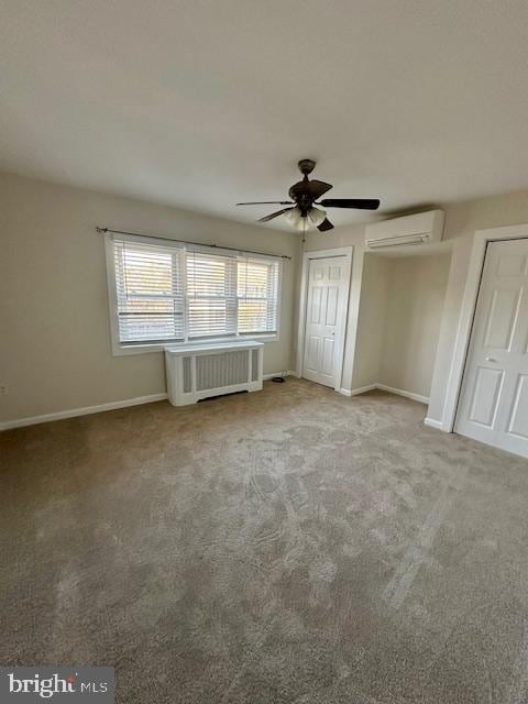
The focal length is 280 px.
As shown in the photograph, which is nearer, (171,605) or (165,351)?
(171,605)

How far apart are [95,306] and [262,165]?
2376 millimetres

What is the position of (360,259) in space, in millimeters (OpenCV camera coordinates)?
(1352, -1305, 3951)

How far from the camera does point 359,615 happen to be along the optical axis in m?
1.33

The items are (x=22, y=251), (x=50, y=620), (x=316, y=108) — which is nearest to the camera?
(x=50, y=620)

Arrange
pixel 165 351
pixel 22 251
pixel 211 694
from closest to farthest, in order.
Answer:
pixel 211 694 < pixel 22 251 < pixel 165 351

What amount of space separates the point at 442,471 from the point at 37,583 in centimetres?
292

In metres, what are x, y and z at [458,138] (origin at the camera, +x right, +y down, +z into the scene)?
(1.28, -1.41, 1.85)

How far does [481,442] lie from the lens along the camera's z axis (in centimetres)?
301

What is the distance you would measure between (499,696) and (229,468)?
6.07ft

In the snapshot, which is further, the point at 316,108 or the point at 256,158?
the point at 256,158

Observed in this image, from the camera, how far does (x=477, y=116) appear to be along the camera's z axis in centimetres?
163

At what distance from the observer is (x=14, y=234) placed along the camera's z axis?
2754mm

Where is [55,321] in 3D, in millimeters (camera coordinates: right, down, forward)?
(-2266, -329, 3059)

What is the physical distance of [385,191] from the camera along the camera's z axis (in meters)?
2.85

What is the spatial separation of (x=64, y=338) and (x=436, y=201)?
4349 millimetres

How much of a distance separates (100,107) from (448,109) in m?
2.03

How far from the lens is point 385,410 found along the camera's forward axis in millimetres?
3793

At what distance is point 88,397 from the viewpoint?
3.38 m

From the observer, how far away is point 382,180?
2.58 m

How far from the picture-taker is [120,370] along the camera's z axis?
3533 mm

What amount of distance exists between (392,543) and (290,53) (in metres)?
2.67

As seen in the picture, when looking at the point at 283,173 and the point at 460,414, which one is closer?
the point at 283,173
